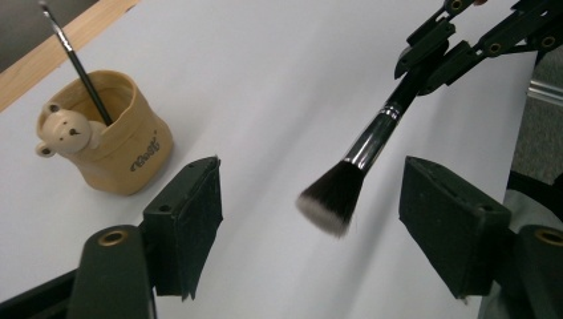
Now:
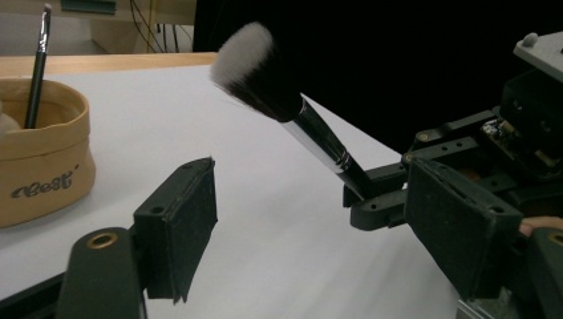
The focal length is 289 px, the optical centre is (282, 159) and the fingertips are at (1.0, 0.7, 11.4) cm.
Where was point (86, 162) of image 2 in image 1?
[159, 124]
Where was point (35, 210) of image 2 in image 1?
[149, 172]
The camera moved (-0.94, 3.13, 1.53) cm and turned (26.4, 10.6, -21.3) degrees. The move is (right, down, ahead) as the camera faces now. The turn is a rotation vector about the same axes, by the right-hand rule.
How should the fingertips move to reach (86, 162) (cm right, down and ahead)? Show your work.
Match in image 1: (159, 124)
Lens distortion: small
With the camera's turn undone = (159, 124) rotated by (-26.4, -10.6, 21.3) degrees = (86, 201)
Parallax in y = 201 - 162 = 39 px
Pixels from centre = 201 - 159 = 42 px
Depth = (focal length * move down - pixels from centre * move ahead) / parallax = (289 * 3.13 - 42 * 1.53) / 39 = (904.57 - 64.26) / 39 = 840.31 / 39 = 21.5 cm
Right of the camera = (x - centre x) * depth / focal length = (86 - 282) * 21.5 / 289 = -14.6 cm
Down from the camera = (y - centre y) * depth / focal length = (162 - 159) * 21.5 / 289 = 0.2 cm
From the fingertips = (right, down, depth) - fingertips = (-14.6, 0.2, 21.5) - (1.0, 0.7, 11.4) = (-15.6, -0.5, 10.1) cm
Between the fingers? no
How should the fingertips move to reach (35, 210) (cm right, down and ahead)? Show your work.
Match in image 1: (149, 172)
Lens distortion: small
With the camera's turn undone = (149, 172) rotated by (-26.4, -10.6, 21.3) degrees = (38, 250)
Parallax in y = 250 - 210 = 40 px
Pixels from centre = 250 - 159 = 91 px
Depth = (focal length * move down - pixels from centre * move ahead) / parallax = (289 * 3.13 - 91 * 1.53) / 40 = (904.57 - 139.23) / 40 = 765.34 / 40 = 19.1 cm
Right of the camera: about -16.5 cm
Down from the camera: about 3.4 cm
From the fingertips = (right, down, depth) - fingertips = (-16.5, 3.4, 19.1) - (1.0, 0.7, 11.4) = (-17.5, 2.7, 7.7) cm
Between the fingers? no
